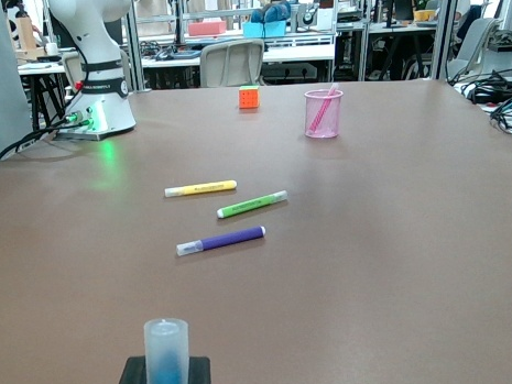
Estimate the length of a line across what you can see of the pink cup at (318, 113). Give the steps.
True size ~ 7.3 cm
Edges: (306, 113), (338, 113)
Size in the image = 338 - 306 = 32 px
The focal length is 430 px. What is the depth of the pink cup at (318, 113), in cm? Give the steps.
Depth = focal length * true size / size in the image = 430 * 7.3 / 32 = 98.1 cm
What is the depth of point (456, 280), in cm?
49.3
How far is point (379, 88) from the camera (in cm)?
150.9
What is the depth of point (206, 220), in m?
0.682
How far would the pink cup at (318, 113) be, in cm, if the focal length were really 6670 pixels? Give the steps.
Depth = focal length * true size / size in the image = 6670 * 7.3 / 32 = 1521.6 cm
